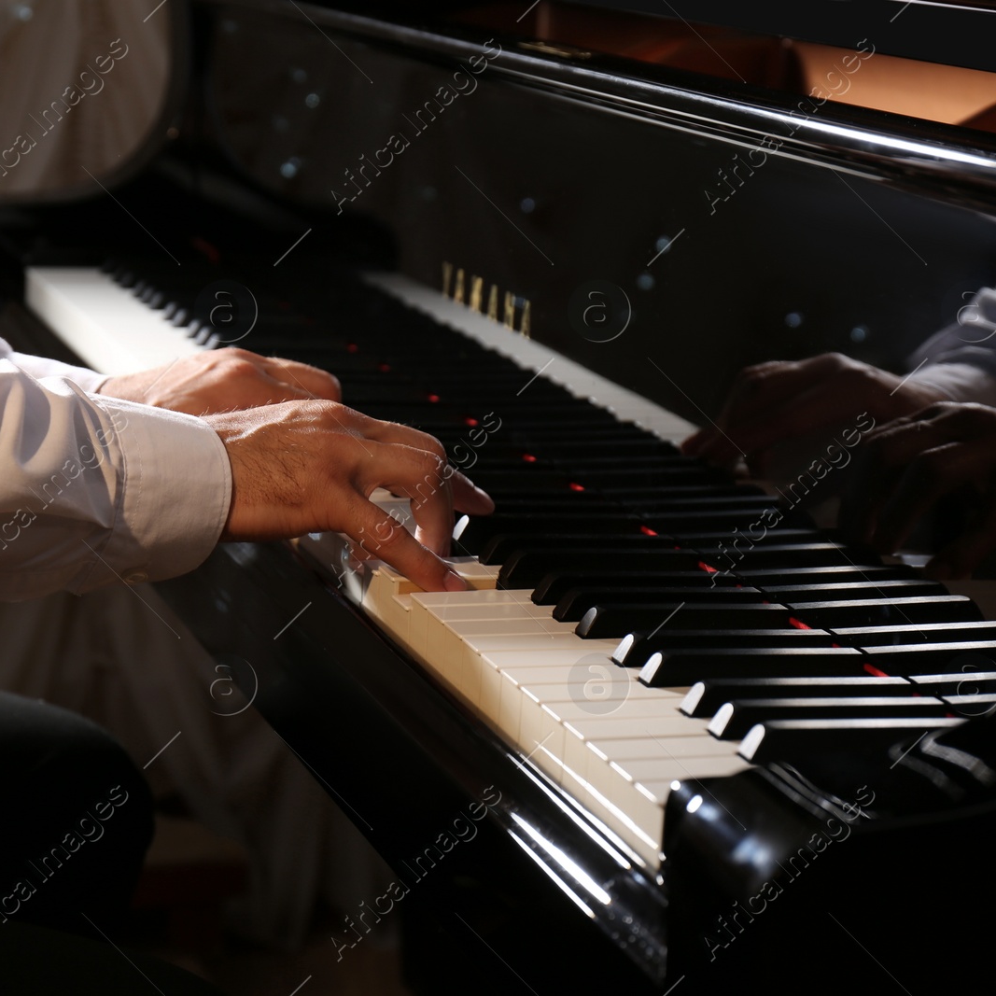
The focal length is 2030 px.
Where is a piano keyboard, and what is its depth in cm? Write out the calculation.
Location: (603, 560)
Endpoints: (35, 269), (954, 724)
Span in the image = sqrt((954 - 35)**2 + (724 - 269)**2) = 1025 px
Actual span ~ 63.3 cm
Depth = focal length * actual span / span in the image = 2030 * 63.3 / 1025 = 125.4 cm
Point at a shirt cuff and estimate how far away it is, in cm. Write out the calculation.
Location: (162, 495)
Endpoints: (150, 580), (174, 413)
Span in the image = sqrt((174 - 150)**2 + (580 - 413)**2) = 169 px
Actual span ~ 10.4 cm
Depth = focal length * actual span / span in the image = 2030 * 10.4 / 169 = 124.9 cm
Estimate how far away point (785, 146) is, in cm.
130.0
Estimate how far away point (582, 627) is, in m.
1.222
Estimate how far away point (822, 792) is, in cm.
101.1
